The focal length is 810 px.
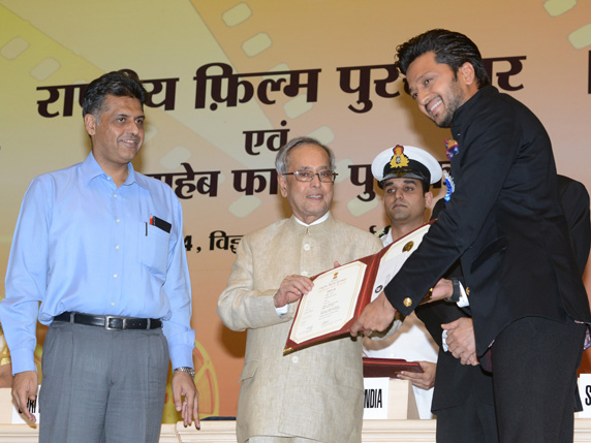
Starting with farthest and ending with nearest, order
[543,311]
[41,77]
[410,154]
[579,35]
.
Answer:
1. [41,77]
2. [579,35]
3. [410,154]
4. [543,311]

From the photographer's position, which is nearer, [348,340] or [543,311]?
[543,311]

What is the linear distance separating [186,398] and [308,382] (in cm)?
53

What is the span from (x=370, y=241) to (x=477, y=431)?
0.85 meters

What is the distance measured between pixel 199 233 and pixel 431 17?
7.65 feet

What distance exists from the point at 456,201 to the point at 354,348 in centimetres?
83

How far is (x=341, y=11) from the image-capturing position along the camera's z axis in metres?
6.13

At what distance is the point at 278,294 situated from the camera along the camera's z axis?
2950mm

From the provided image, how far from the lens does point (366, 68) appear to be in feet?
19.7

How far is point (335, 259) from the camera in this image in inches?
124

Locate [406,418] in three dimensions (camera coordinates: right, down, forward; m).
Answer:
(0.45, 0.81, 3.31)

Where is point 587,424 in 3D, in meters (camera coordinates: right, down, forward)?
(1.13, 0.79, 3.14)

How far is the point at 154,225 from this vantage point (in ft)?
10.6

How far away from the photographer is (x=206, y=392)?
19.0 feet

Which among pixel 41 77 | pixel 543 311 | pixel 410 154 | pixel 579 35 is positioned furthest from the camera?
pixel 41 77

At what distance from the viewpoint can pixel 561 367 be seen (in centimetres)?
222

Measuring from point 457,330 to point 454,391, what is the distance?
285 mm

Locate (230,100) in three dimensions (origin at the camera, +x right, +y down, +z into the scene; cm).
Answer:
(-50, -93, 626)

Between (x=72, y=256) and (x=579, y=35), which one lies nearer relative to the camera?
(x=72, y=256)

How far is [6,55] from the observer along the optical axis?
6.74 meters

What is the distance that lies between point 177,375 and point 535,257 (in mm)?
1504

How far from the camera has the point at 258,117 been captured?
6.16 meters

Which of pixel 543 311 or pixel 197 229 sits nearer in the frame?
pixel 543 311
